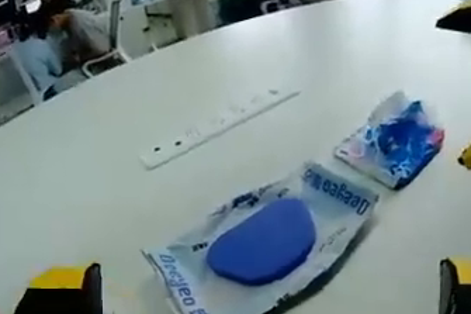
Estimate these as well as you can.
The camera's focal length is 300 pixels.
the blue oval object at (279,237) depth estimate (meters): 0.27
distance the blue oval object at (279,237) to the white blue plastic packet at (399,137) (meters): 0.21
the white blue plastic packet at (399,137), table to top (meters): 0.05
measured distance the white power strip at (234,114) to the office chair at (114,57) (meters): 1.82
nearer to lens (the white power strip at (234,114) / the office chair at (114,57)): white power strip
